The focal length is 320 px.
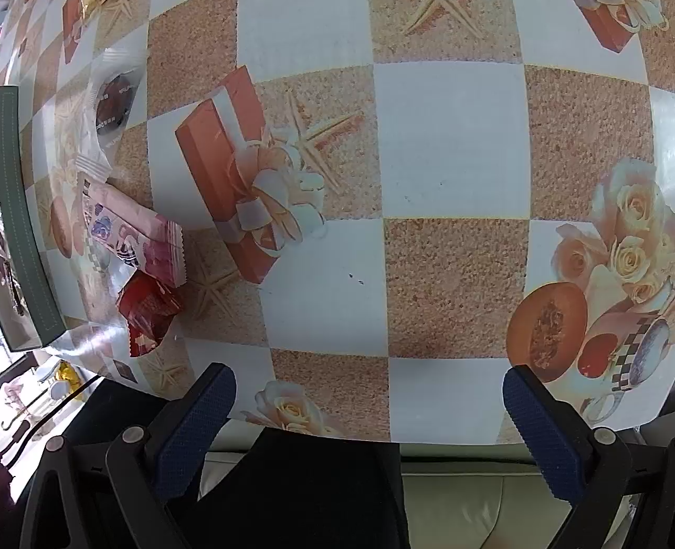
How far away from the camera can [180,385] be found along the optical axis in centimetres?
20.0

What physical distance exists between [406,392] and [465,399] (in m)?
0.031

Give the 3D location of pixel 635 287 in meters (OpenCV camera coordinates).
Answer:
(0.136, 0.006, 0.101)

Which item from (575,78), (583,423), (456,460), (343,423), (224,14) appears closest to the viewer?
(583,423)

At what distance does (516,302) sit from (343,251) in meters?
0.079

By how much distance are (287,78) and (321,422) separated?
0.584 ft

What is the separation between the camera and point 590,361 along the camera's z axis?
0.119m

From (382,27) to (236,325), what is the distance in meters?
0.159

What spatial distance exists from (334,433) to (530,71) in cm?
20.9

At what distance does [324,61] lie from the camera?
11.2 centimetres

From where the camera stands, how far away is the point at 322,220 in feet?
0.447

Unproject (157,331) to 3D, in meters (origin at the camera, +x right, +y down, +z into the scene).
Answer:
(-0.100, 0.031, 0.157)

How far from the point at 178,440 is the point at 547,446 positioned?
0.317ft

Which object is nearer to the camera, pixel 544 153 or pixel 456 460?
pixel 544 153

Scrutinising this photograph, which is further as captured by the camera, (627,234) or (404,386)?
(404,386)

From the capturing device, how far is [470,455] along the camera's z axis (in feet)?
1.380

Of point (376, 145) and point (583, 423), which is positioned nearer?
point (583, 423)

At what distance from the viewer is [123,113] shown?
138mm

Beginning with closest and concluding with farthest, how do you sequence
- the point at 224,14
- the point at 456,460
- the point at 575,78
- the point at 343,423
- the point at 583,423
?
the point at 583,423, the point at 575,78, the point at 224,14, the point at 343,423, the point at 456,460

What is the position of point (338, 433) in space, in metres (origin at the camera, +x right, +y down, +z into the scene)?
(-0.001, 0.094, 0.176)

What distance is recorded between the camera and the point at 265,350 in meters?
0.167

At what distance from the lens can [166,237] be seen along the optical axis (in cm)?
13.4

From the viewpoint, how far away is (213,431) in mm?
89
